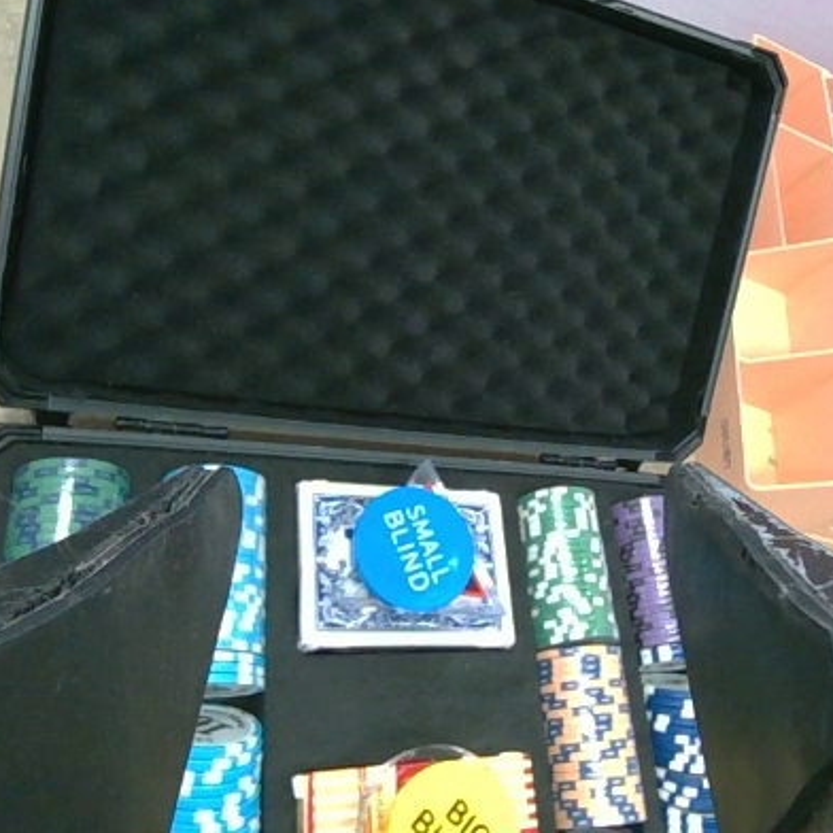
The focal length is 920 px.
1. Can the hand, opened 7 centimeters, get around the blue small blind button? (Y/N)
Y.
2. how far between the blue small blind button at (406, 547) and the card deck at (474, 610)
4.2 centimeters.
